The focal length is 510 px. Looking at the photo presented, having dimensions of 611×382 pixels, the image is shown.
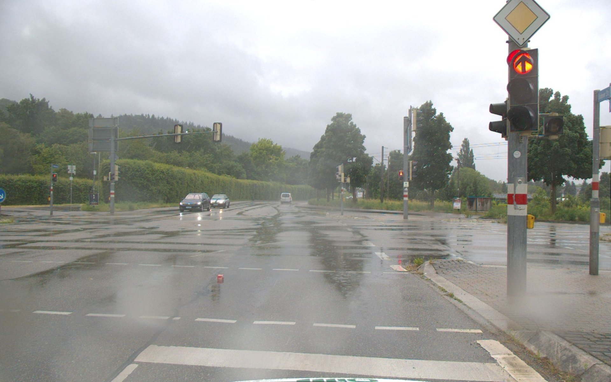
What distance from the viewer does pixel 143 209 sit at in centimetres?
4226

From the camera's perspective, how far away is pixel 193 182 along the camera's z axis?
205 feet

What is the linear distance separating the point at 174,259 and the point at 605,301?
811cm

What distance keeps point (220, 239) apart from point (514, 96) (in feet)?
34.3

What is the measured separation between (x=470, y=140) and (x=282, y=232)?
11770mm

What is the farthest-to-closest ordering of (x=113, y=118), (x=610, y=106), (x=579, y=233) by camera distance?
(x=113, y=118)
(x=610, y=106)
(x=579, y=233)

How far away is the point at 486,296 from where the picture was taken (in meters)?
7.47

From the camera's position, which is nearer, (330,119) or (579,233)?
(579,233)

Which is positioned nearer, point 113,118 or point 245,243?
point 245,243

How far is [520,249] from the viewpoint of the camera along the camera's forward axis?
1438cm

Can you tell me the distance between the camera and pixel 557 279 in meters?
9.04

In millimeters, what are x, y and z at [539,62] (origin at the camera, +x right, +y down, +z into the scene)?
(3240, -1691, 7254)

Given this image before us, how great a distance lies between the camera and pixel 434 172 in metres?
46.5

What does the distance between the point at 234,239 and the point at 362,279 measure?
7815 mm

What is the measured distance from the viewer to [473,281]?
8649mm

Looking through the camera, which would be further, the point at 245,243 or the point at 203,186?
the point at 203,186

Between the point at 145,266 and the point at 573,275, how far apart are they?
8307mm

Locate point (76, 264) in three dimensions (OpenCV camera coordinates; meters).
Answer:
(-4.64, 1.45, 10.20)

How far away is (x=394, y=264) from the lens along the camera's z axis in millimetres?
10825

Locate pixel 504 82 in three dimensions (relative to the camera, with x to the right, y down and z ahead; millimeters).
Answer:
(2908, -1506, 7716)

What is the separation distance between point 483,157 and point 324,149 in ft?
149

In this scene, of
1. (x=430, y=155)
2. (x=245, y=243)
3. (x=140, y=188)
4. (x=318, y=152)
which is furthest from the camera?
(x=318, y=152)

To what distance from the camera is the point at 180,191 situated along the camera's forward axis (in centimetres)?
5574
